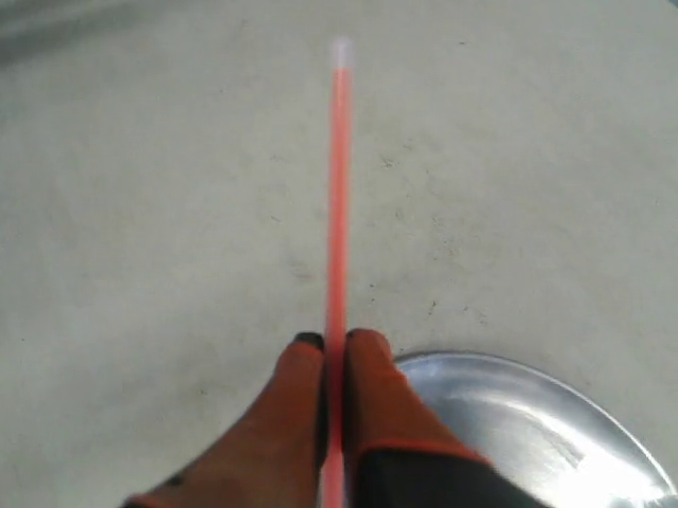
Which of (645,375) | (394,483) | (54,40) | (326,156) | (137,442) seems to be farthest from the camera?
(54,40)

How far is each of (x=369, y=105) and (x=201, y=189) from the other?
16.5 centimetres

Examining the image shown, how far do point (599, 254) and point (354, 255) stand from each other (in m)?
0.187

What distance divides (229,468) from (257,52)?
469mm

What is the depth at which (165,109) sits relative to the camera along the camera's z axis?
448 millimetres

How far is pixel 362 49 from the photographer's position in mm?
496

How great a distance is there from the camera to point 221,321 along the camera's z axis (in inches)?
14.24

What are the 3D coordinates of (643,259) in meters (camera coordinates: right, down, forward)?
(0.233, 0.021, 0.402)

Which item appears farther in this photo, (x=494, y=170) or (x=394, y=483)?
(x=494, y=170)

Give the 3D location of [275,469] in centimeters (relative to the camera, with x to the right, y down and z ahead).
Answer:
(-0.8, 3.0, 6.6)

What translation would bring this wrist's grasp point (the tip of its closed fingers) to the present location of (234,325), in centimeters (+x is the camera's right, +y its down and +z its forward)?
(-7.0, 3.2, 24.0)

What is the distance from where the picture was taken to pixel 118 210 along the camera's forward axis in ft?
1.311

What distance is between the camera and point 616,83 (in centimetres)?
49.4

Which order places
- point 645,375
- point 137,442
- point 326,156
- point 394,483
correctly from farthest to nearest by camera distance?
1. point 326,156
2. point 645,375
3. point 137,442
4. point 394,483

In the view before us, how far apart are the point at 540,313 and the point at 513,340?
31 millimetres

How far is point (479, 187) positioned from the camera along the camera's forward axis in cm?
42.7

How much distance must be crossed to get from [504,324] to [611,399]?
0.265ft

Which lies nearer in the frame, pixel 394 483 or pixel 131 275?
pixel 394 483

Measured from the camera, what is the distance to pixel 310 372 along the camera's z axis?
9.4 centimetres

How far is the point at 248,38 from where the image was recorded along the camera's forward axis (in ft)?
1.623

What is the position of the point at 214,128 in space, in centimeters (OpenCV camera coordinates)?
(-10.4, -8.8, 44.2)

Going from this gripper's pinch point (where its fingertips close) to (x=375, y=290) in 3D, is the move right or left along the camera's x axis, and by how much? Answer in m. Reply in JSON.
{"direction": "right", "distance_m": 0.028}

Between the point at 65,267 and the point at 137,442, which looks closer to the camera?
the point at 137,442

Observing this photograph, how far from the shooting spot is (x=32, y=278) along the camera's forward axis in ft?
1.213

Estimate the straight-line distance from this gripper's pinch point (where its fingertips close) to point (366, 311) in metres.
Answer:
0.252

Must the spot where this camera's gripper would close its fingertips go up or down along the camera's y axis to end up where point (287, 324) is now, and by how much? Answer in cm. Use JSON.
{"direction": "down", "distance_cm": 3.2}

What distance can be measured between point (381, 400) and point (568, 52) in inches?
20.38
